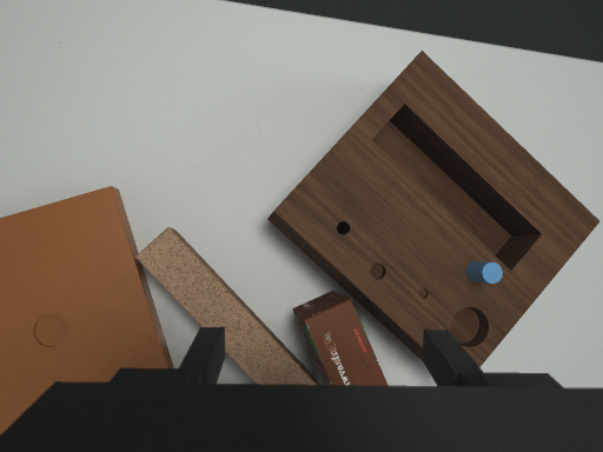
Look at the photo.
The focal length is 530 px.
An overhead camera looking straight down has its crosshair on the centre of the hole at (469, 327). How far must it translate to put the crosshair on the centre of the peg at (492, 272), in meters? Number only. 0.037
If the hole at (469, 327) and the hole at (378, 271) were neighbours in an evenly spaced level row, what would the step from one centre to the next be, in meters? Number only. 0.072
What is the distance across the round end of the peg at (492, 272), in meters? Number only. 0.013
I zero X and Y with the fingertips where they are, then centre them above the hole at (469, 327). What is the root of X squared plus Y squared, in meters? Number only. 0.127
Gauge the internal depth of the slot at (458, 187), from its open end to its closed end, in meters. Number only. 0.041
